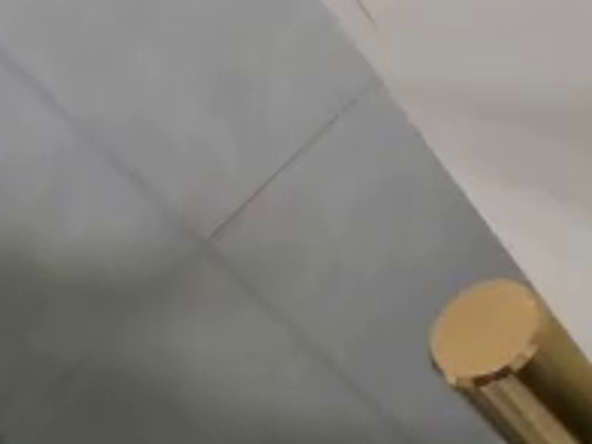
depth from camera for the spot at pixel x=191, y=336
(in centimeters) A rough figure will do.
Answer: 76 cm
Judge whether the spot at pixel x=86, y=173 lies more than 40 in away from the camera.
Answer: no
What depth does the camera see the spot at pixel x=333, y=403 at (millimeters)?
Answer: 855 mm
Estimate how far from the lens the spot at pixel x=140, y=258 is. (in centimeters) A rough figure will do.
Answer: 70 cm
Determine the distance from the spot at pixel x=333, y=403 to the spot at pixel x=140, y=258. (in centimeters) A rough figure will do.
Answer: 25 cm
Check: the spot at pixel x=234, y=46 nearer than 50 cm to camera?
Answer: no
